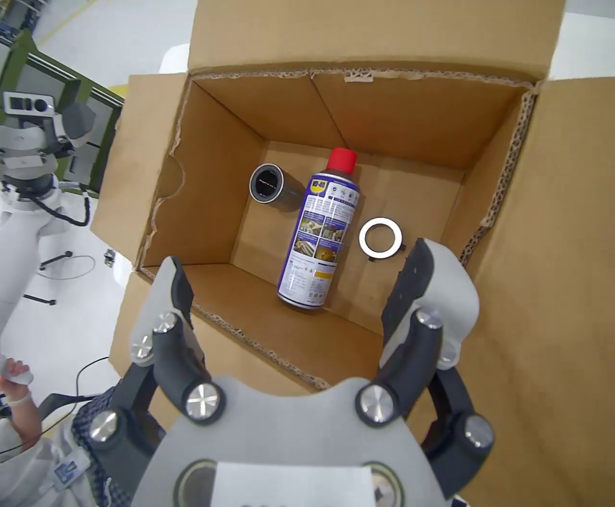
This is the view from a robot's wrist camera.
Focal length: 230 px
depth to the can: 26.7cm
the can width: 5.9cm
the can span: 20.0cm
the cylinder depth value: 30.2cm
